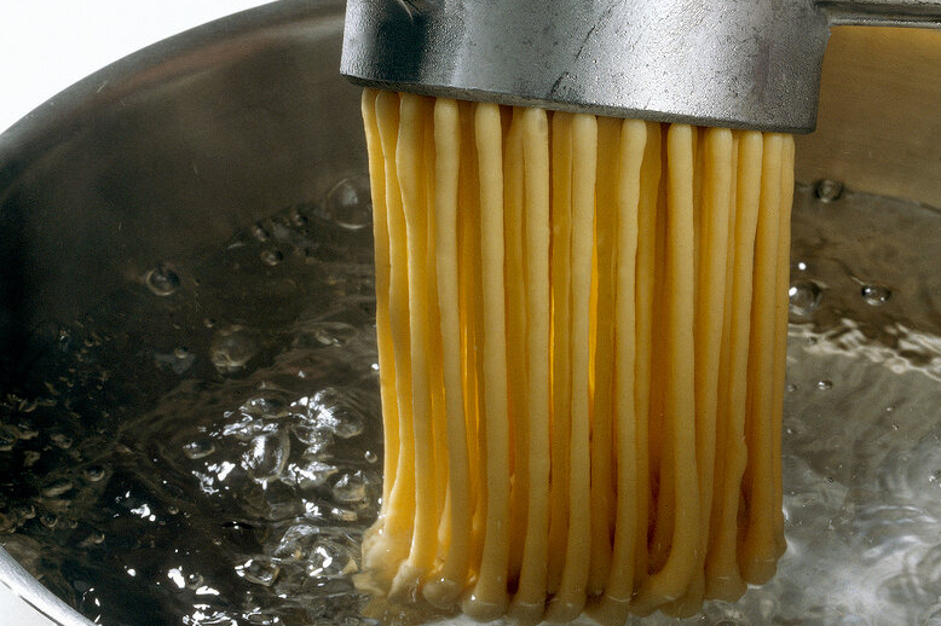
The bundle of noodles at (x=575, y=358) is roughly 2.7 inches across.
